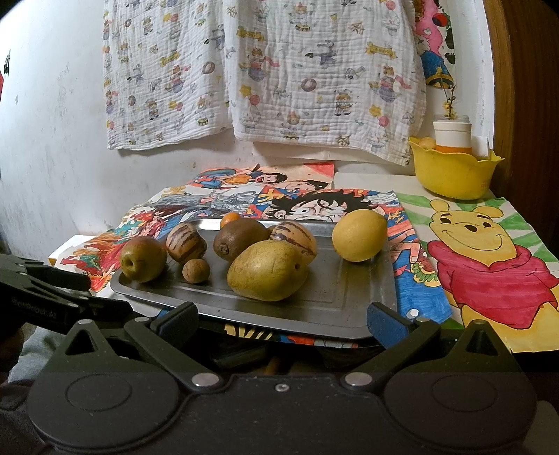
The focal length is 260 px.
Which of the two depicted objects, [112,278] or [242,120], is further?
[242,120]

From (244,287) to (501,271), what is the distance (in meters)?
0.306

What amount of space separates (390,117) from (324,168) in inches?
8.29

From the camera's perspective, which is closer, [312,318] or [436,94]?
[312,318]

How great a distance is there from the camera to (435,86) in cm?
46.2

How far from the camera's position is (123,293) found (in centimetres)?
23.8

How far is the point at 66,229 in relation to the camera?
3.601 feet

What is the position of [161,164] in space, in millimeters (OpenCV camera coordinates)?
(-396, -249, 761)

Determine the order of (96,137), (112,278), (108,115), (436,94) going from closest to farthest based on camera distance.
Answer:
(112,278)
(436,94)
(108,115)
(96,137)

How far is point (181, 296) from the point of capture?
10.08 inches

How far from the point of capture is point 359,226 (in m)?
0.263

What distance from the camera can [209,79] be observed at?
0.562 metres

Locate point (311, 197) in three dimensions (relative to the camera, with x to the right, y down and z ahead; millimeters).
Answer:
(53, -81, 480)

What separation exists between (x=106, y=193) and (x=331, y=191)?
914mm

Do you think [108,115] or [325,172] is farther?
[108,115]

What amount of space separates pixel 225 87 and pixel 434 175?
1.773ft

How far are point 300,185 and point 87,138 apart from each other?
90.9 cm

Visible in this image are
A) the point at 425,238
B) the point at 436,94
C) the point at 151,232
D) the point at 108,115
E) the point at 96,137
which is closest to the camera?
the point at 425,238

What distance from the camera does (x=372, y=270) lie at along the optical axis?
26.3 centimetres

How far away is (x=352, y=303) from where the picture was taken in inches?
8.90

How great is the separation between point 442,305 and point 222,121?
2.126ft

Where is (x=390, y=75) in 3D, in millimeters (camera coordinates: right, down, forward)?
(238, -368, 458)

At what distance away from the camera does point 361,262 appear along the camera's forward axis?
0.282 m
